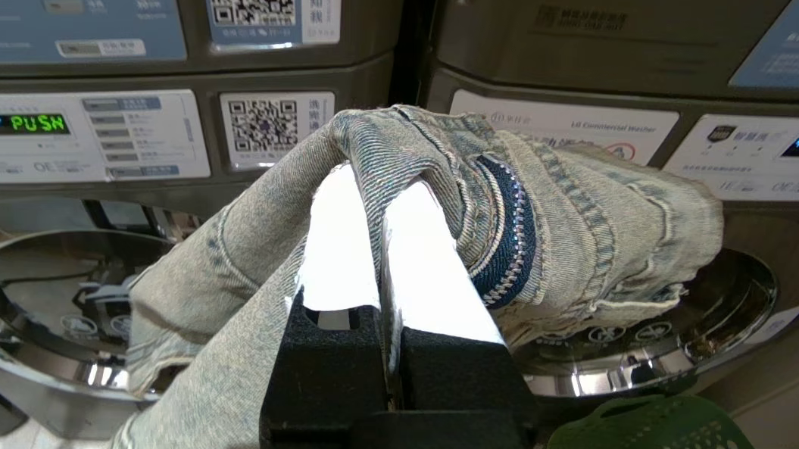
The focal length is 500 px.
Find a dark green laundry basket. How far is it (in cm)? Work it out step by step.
Pixel: (653, 437)
Endpoints: (561, 426), (735, 423)
Size in the image = √((735 - 561)² + (426 - 423)²) = 174 px
Real size ≈ 33.5 cm
Distance from the camera = focal length · real size / size in the image = 500 · 33.5 / 174 = 96.3 cm
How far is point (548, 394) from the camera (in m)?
0.847
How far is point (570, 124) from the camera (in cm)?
42.8
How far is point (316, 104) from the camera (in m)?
0.437
